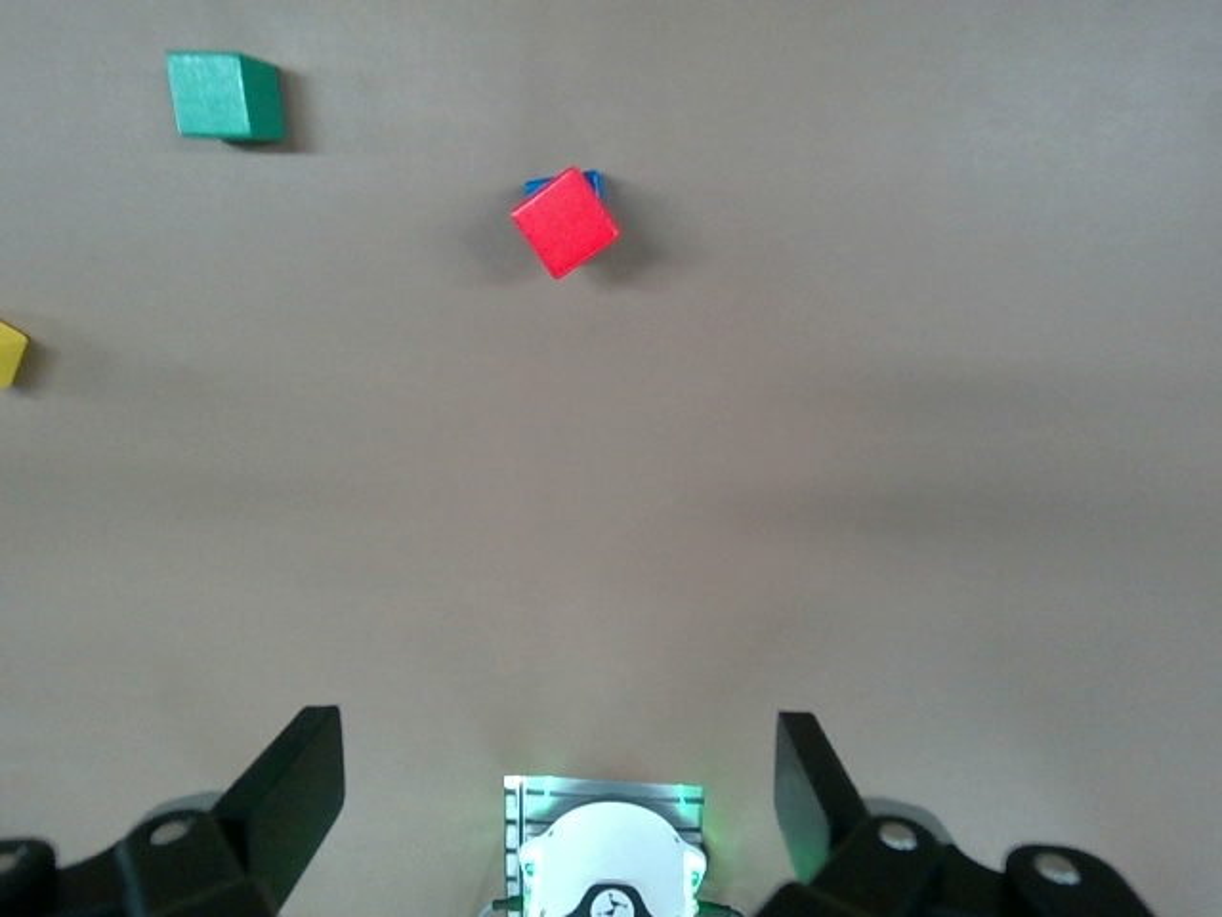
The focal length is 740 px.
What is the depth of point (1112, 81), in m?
0.50
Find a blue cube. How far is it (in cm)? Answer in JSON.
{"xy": [537, 186], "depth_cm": 48.7}
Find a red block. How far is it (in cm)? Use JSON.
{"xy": [568, 224], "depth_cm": 44.9}
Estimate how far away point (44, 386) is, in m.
0.60
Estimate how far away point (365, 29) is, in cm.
50.2
